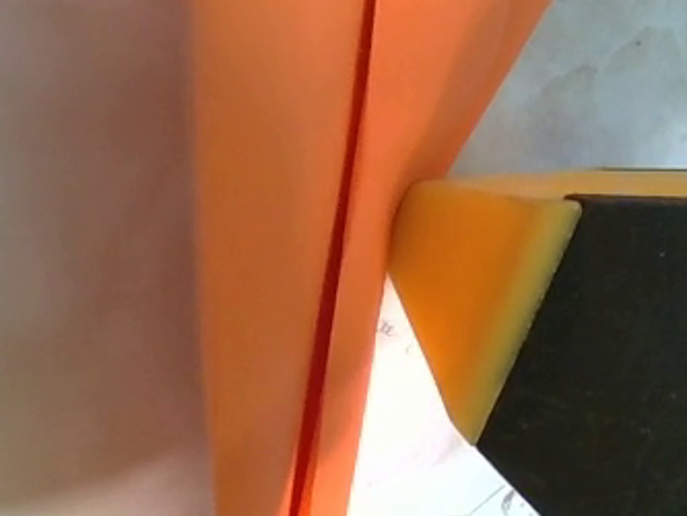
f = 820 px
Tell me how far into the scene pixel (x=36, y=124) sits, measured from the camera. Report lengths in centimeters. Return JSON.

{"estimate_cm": 9.1}

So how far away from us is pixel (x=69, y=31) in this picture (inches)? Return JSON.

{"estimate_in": 3.6}

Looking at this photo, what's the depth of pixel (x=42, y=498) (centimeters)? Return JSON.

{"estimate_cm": 10.3}

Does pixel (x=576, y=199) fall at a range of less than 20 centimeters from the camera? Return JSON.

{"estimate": true}

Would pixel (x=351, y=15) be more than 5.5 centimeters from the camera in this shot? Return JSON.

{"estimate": true}

